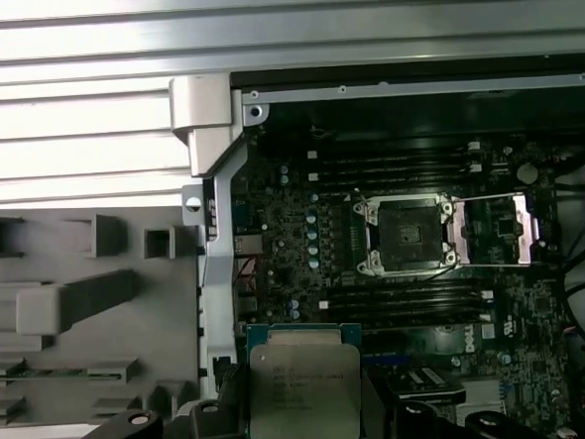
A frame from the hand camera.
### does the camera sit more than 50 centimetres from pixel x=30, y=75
no

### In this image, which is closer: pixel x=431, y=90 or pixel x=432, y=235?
pixel x=431, y=90

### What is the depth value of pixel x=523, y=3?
40.1 centimetres

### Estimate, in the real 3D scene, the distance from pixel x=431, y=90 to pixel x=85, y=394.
39.7 centimetres

